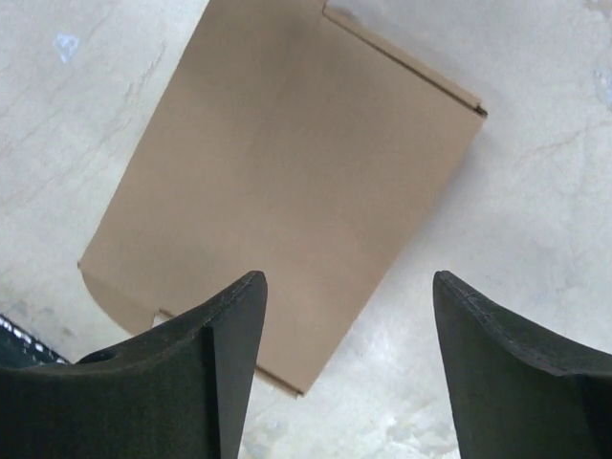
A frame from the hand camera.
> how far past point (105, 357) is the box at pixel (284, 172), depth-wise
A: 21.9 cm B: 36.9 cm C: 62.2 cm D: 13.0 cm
D
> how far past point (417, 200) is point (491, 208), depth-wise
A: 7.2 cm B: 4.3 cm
B
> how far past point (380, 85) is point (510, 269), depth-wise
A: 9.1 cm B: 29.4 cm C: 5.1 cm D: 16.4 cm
C
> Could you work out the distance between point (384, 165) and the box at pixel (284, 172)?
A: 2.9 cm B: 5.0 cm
B
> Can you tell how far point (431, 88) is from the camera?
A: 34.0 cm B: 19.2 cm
B
